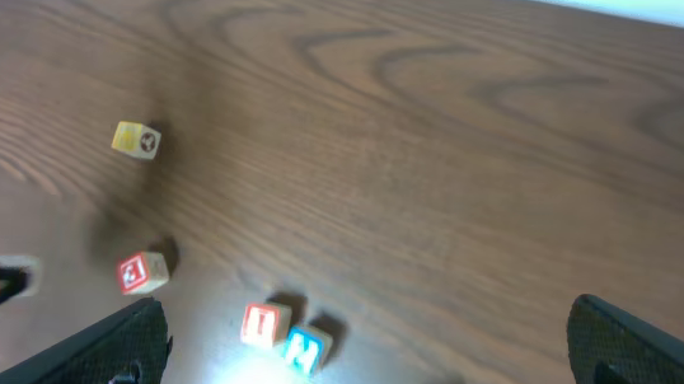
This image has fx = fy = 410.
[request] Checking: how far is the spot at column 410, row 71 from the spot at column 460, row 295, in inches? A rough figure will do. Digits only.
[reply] 8
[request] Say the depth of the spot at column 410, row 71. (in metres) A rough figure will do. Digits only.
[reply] 0.40
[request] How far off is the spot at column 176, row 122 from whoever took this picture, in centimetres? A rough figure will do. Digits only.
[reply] 46
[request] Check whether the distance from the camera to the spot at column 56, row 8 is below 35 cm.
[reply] no
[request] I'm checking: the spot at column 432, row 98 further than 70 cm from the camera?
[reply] no
